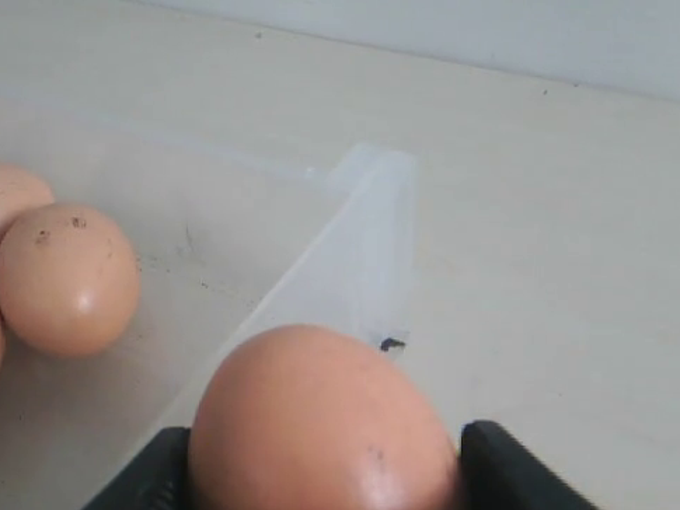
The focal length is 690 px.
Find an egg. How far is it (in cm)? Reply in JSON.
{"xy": [328, 486], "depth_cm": 9.0}
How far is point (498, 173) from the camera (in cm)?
30.5
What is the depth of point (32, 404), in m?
0.223
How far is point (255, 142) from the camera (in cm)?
33.1
